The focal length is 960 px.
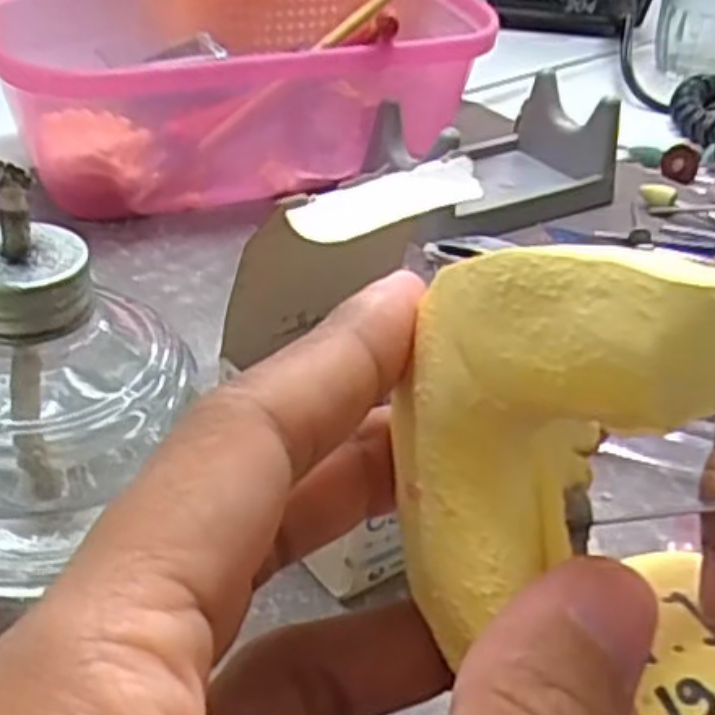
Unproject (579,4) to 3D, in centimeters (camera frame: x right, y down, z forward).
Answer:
(13.3, -21.5, 60.4)

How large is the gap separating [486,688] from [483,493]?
29mm

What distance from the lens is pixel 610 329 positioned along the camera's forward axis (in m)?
0.101

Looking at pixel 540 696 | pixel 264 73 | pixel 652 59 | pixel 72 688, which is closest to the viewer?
pixel 72 688

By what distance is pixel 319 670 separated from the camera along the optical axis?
13.9 centimetres

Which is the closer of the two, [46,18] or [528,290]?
[528,290]

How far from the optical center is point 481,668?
0.111 m

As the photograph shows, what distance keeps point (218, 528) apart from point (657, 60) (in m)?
0.543

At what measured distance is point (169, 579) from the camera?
9.7 cm

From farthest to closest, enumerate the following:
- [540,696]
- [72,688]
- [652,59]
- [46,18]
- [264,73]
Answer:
[652,59] → [46,18] → [264,73] → [540,696] → [72,688]

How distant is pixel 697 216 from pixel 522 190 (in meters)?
0.068

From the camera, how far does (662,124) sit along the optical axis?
505 mm

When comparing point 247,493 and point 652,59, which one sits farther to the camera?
point 652,59

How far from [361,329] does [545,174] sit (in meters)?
0.310

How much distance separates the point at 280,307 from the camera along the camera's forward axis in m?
0.229

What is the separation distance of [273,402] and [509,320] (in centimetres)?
2.9

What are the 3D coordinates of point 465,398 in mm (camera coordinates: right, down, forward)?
(14, 5, 124)

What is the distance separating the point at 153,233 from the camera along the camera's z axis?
0.351 m

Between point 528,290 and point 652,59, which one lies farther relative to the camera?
point 652,59

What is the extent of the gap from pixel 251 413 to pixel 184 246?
24.2 centimetres

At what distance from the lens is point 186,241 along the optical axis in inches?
13.72

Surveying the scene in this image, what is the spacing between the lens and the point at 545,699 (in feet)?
0.345

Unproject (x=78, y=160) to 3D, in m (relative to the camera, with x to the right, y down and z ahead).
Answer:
(-0.099, -0.070, 0.335)
